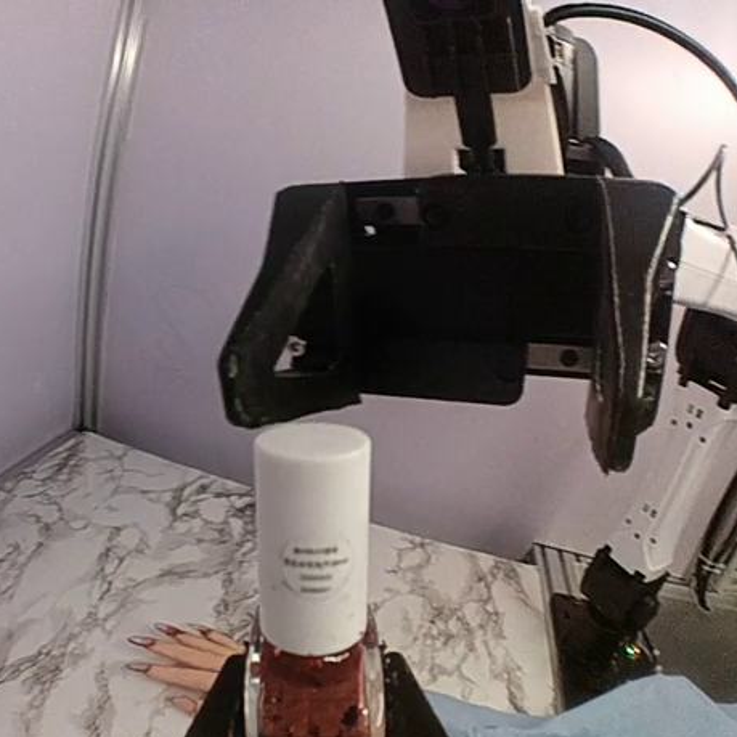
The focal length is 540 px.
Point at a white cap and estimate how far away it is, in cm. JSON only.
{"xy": [312, 466], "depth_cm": 6.6}
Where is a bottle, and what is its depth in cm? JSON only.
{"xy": [317, 697], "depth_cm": 6.8}
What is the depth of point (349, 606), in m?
0.071
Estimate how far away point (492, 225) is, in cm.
13.7
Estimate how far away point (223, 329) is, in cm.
74.2
